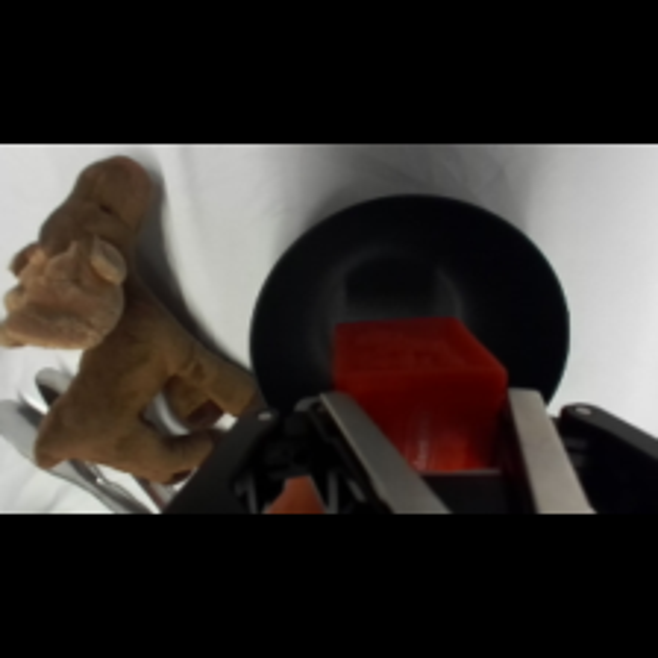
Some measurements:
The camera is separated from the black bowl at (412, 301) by 0.24 m.
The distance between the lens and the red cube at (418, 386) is 0.12 m.
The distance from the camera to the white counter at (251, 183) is 0.22 m.
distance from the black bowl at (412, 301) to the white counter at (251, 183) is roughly 0.13 m
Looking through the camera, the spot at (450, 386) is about 0.12 m away.
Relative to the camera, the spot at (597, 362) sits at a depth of 0.25 m.
